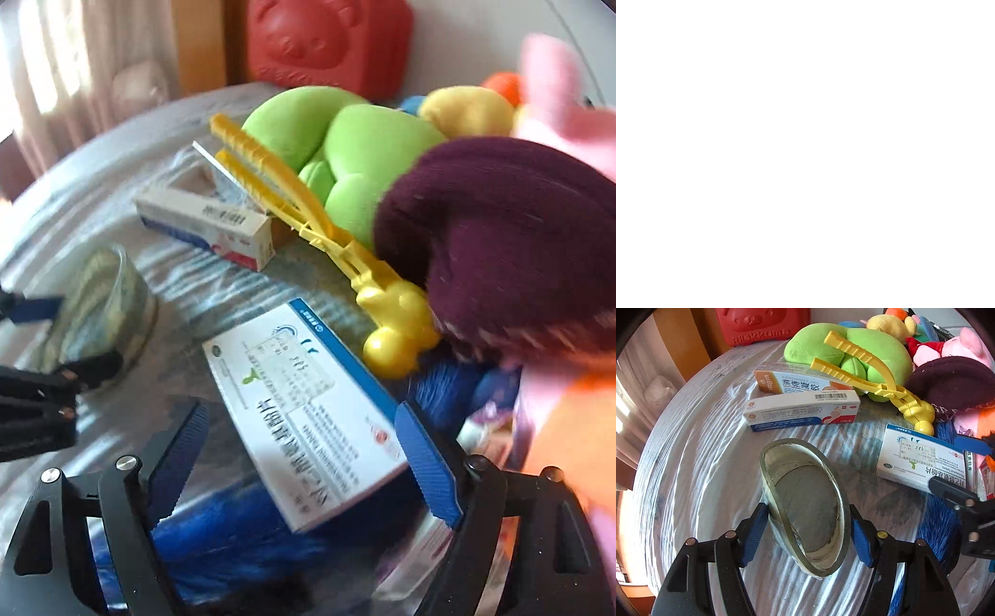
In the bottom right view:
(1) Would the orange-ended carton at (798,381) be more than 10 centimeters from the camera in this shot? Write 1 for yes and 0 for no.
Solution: 1
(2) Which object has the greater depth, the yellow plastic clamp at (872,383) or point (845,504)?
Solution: The yellow plastic clamp at (872,383)
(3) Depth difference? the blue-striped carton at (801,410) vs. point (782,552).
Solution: Around 2.9 centimeters
